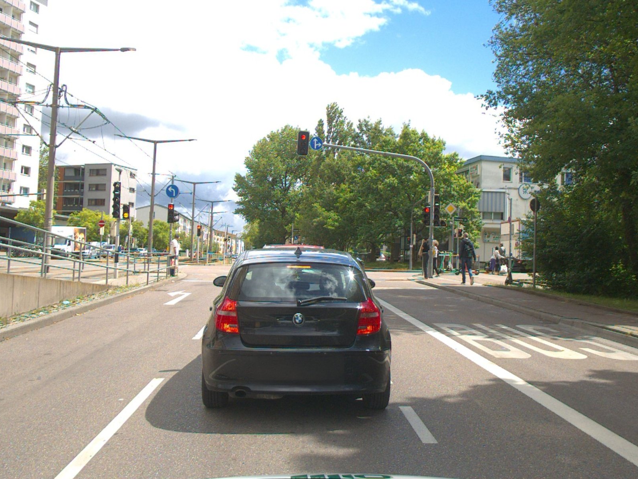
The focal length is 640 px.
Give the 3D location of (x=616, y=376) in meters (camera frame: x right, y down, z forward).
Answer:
(3.53, 1.54, 7.72)

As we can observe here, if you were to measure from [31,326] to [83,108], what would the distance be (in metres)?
20.1

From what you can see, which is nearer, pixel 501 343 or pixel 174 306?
pixel 501 343

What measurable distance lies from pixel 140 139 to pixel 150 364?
47065 mm

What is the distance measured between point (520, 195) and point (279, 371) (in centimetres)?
6234

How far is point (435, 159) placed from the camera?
56.2 metres

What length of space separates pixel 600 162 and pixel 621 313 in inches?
126

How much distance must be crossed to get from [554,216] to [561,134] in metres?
6.23

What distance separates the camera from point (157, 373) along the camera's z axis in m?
7.42

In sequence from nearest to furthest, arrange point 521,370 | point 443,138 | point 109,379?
1. point 109,379
2. point 521,370
3. point 443,138

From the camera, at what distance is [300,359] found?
17.2 ft

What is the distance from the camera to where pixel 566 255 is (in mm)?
21520

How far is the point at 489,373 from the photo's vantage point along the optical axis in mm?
7759

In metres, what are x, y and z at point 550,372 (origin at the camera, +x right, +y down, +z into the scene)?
(2.81, 1.53, 7.87)

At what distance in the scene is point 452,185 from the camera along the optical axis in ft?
189

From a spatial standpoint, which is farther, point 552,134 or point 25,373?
point 552,134

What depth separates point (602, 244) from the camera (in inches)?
794

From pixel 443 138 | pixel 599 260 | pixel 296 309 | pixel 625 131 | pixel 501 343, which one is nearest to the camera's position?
pixel 296 309

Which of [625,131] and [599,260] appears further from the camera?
[599,260]

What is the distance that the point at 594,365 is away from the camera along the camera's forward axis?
8.41 meters

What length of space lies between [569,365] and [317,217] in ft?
207

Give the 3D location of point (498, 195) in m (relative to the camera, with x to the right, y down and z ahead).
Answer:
(17.35, -4.06, 62.61)

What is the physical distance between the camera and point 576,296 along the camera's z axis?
18215 mm
